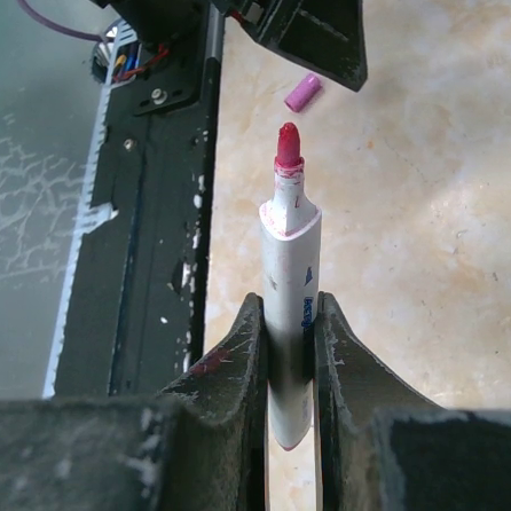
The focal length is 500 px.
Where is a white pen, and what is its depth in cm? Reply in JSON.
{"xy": [291, 248], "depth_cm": 9.5}
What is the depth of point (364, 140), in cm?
34.8
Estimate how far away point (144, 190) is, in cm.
41.0
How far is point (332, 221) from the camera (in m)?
0.333
